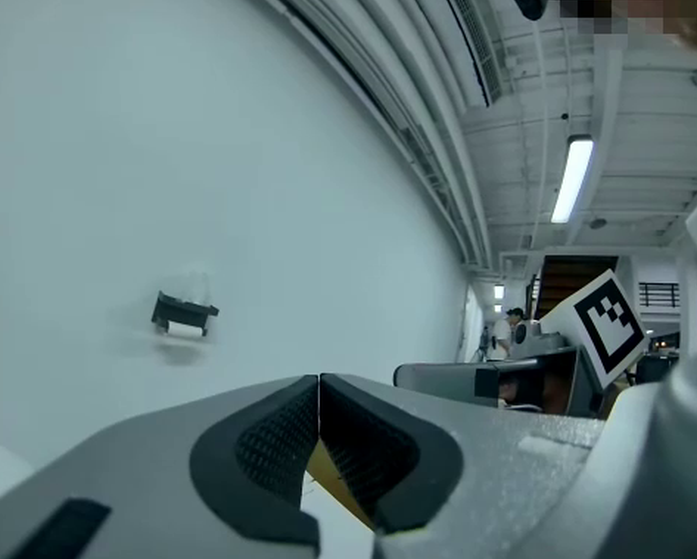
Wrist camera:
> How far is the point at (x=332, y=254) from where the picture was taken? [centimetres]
Estimated at 118.0 centimetres.
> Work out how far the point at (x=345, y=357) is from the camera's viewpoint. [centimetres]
Maybe 132.2 centimetres.
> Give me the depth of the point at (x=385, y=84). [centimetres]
Estimated at 121.2 centimetres.
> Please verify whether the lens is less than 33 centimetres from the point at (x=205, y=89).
no
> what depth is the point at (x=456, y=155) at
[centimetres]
192.7 centimetres.
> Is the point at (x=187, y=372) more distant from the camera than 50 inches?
no
